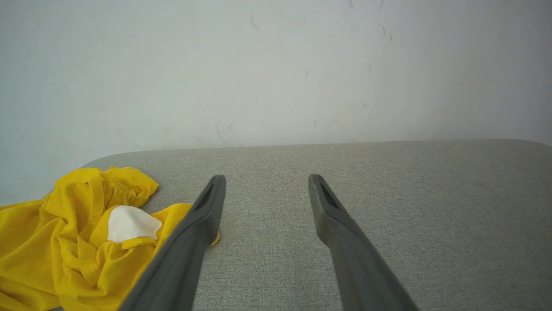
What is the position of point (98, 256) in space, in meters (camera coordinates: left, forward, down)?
(0.165, 0.193, 0.101)

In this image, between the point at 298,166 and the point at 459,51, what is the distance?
1.562 feet

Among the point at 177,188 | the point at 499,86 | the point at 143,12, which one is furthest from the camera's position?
the point at 499,86

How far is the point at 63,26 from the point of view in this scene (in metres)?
0.444

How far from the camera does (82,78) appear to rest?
50.7 centimetres

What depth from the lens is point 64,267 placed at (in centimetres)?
19.3

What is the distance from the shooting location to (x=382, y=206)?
0.285 meters

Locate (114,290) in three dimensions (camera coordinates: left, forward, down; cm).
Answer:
(14.5, 18.5, 12.8)

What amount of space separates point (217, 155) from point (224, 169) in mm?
67

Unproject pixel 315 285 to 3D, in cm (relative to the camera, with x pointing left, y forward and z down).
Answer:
(-4.0, 20.4, 13.2)

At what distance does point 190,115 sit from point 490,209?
2.016ft

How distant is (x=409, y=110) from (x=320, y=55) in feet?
0.929

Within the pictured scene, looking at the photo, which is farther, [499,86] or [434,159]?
[499,86]

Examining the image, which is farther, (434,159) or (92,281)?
(434,159)

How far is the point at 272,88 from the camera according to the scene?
0.527 meters

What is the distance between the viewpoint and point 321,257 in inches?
8.91

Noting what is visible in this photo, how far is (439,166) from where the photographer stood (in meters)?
0.364

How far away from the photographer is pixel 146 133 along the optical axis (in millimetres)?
591

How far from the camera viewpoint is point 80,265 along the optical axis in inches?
7.41

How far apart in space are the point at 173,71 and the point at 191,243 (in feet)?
1.748

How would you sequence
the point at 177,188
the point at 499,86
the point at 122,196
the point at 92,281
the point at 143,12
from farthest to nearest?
the point at 499,86
the point at 143,12
the point at 177,188
the point at 122,196
the point at 92,281

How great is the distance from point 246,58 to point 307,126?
23.2cm
